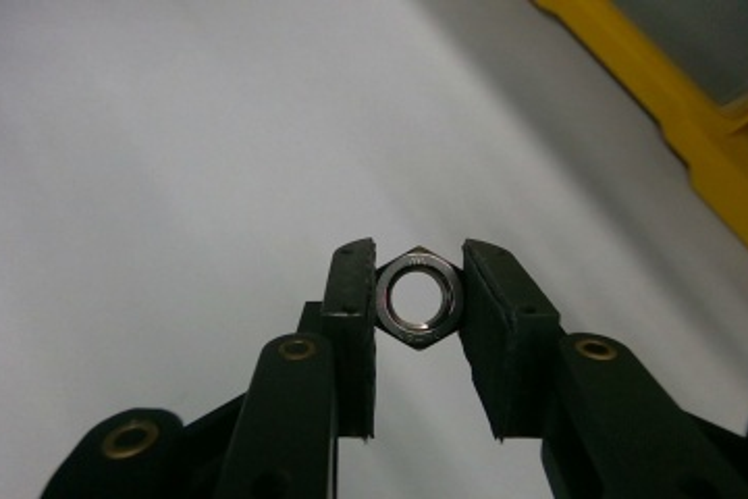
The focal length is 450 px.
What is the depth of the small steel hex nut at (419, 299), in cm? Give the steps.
Physical span ~ 2.1 cm
Opposite edges: (419, 248), (419, 348)
Span in pixels = 348 - 248 = 100 px
Distance from the camera = focal length * physical span / span in pixels = 450 * 2.1 / 100 = 9.4 cm
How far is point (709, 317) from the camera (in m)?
0.192
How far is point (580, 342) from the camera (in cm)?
7.3
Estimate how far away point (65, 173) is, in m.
0.198
